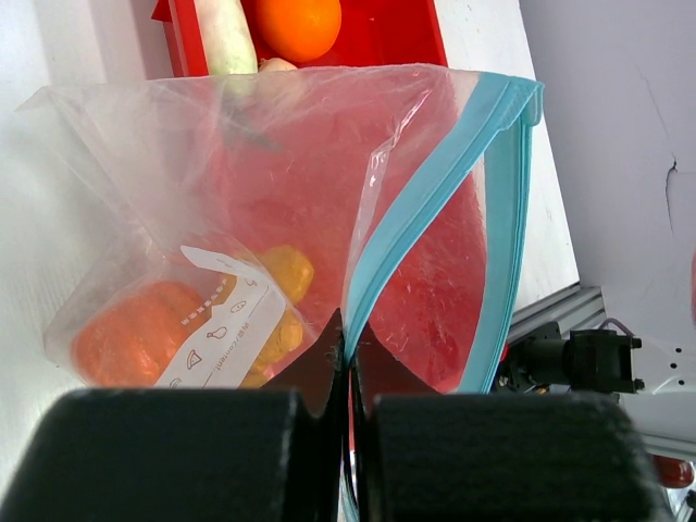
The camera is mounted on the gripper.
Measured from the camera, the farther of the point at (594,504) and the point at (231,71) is the point at (231,71).
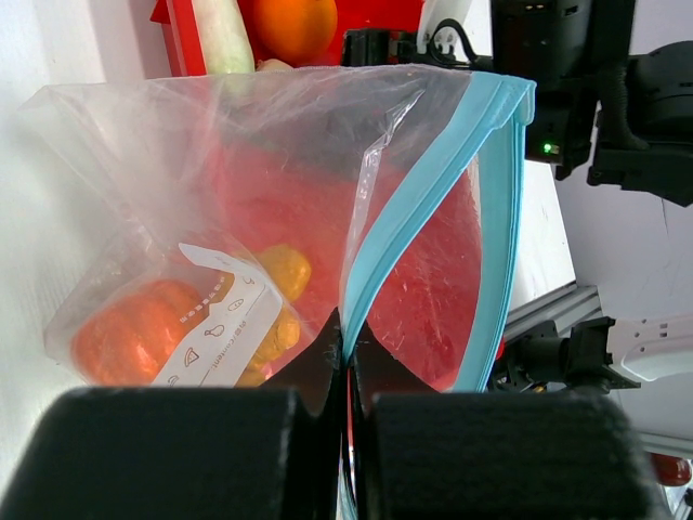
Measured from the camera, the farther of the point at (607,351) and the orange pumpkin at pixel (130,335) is the point at (607,351).
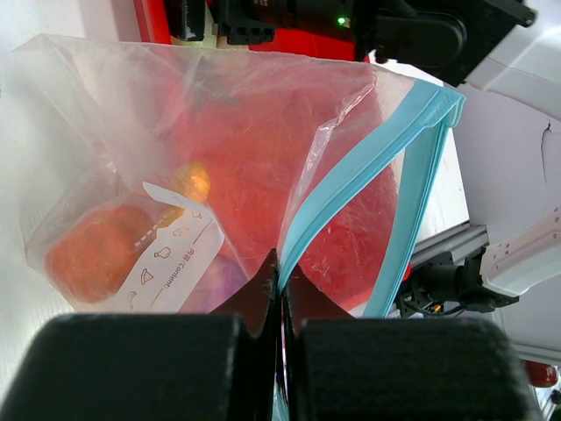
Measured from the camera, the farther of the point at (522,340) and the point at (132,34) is the point at (522,340).
